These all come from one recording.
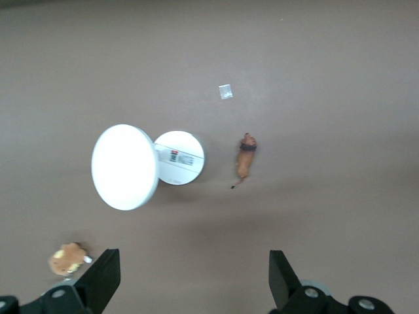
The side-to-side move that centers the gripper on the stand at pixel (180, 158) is 0.06 m to the left.
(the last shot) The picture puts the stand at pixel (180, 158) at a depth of 0.55 m.
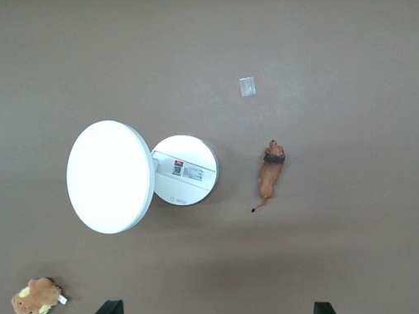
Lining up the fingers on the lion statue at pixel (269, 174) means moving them 0.06 m to the right and 0.05 m up.
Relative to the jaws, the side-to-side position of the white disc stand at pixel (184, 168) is 0.08 m to the left.
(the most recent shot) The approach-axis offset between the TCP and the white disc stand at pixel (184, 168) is 0.38 m.
